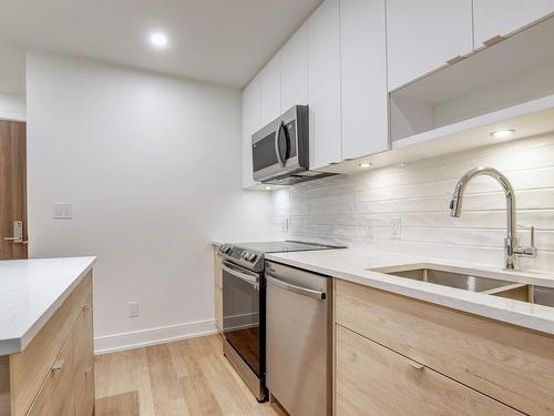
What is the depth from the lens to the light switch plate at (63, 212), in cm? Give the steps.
Edge pixels: (53, 211), (72, 211)
Real span across the line of sight ≈ 14.8 cm
Span in the image = 72 − 53 = 19 px
Focal length ≈ 310 px
Depth = focal length × real span / span in the image = 310 × 14.8 / 19 = 241.5 cm
